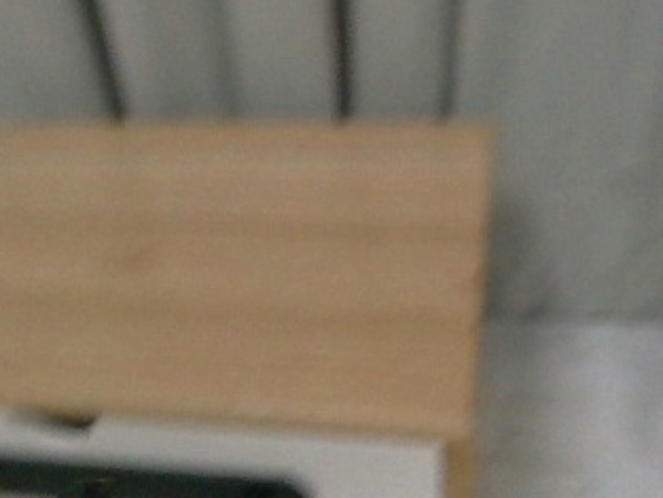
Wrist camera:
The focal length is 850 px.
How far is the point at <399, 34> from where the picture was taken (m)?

0.533 metres

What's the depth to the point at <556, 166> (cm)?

58.5 centimetres

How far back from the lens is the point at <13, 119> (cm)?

62.8 centimetres

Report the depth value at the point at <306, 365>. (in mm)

336 millimetres

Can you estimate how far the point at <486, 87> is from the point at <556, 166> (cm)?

7.9 centimetres

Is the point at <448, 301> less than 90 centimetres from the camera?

yes

